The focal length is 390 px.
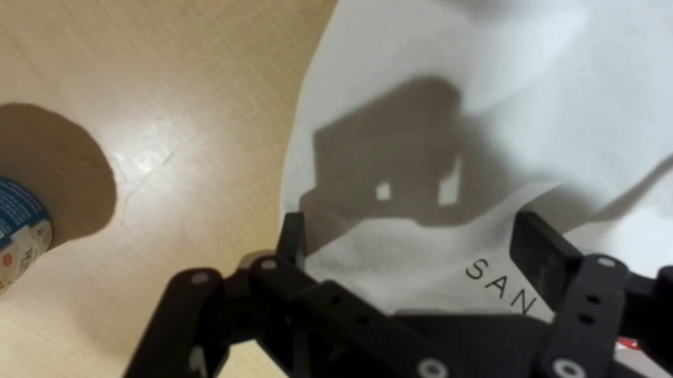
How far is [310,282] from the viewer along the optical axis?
0.349 feet

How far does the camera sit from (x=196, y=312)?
0.093m

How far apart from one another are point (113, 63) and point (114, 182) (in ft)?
0.253

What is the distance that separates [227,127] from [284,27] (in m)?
0.069

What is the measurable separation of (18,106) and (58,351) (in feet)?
0.676

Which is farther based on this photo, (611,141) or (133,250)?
(133,250)

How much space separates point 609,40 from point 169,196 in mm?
254

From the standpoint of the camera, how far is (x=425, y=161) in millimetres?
174

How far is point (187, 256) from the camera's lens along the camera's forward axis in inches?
10.98

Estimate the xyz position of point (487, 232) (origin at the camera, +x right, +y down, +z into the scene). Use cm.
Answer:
(6.9, 1.9, 17.8)

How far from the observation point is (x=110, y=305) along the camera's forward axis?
0.980 ft

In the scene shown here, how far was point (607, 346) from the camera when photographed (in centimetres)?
7.8

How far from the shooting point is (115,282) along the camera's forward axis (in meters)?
0.289

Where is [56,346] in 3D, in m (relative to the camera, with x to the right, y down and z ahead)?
(-0.231, 0.128, 0.317)

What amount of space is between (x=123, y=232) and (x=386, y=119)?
209 millimetres

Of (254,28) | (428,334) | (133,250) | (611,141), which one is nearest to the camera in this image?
(428,334)

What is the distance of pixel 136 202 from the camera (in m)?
0.261

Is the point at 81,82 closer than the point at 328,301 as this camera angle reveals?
No

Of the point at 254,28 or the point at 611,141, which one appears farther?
the point at 254,28

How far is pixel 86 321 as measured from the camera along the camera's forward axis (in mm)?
306

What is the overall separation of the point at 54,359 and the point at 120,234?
14.7 centimetres

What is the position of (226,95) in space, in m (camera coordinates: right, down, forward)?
(-0.067, -0.057, 0.232)

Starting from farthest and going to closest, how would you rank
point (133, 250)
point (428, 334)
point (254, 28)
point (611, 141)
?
point (133, 250) → point (254, 28) → point (611, 141) → point (428, 334)
